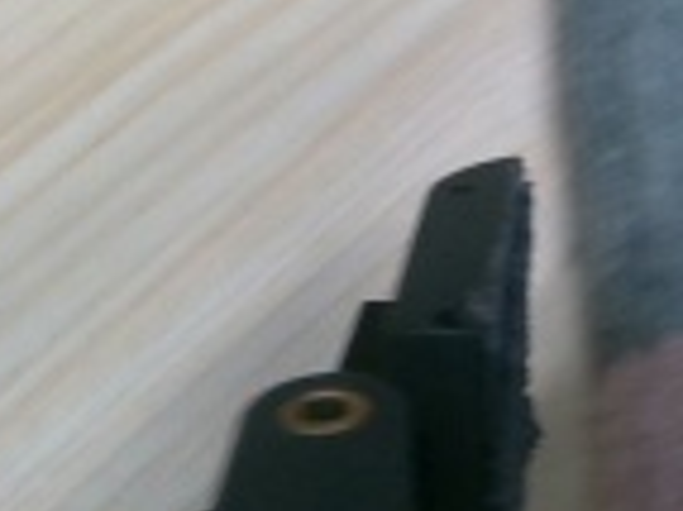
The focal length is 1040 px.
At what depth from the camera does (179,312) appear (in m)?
0.14

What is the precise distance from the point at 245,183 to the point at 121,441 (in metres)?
0.04

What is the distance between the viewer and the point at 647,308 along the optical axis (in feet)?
0.43

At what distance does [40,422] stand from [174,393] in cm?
1.6

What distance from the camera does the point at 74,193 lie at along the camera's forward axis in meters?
0.15

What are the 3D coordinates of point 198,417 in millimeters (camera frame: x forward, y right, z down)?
(134, -16, 19)

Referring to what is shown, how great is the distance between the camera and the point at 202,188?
5.70 inches

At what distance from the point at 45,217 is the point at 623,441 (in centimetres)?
8.0

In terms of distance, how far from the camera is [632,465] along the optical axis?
0.409ft

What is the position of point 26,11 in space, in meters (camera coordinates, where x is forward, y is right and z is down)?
(0.158, -0.043, -0.035)

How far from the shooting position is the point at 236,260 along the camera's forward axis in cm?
14.0

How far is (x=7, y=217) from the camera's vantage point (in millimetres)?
147

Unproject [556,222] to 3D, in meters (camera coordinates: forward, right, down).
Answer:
(0.137, 0.029, -0.004)

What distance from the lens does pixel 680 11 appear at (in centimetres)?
14.6

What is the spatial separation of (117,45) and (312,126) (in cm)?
3.1

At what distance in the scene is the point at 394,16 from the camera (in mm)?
151

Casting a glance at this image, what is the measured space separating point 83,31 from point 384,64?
1.68 inches
